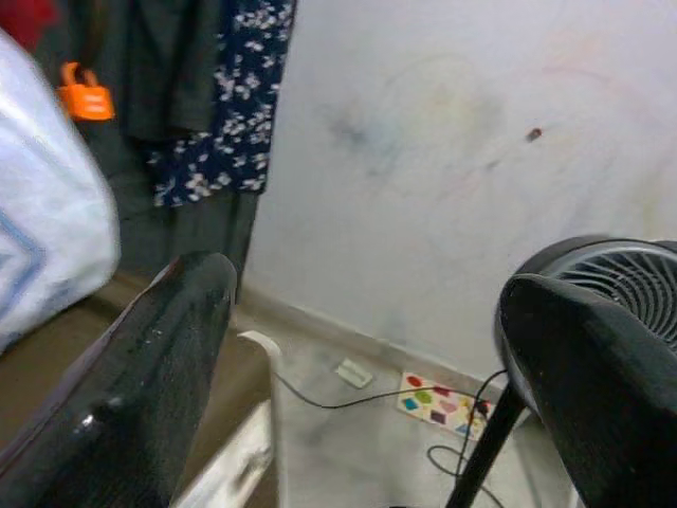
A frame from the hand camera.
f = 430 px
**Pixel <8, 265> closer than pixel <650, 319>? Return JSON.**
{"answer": true}

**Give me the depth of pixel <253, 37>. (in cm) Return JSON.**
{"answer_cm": 94.5}

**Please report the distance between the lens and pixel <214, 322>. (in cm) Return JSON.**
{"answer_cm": 8.5}

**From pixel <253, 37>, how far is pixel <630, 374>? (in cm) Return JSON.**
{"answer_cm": 103.9}

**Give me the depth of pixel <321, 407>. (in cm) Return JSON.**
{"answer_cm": 119.4}

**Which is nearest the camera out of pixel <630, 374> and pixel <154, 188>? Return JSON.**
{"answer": "pixel <630, 374>"}

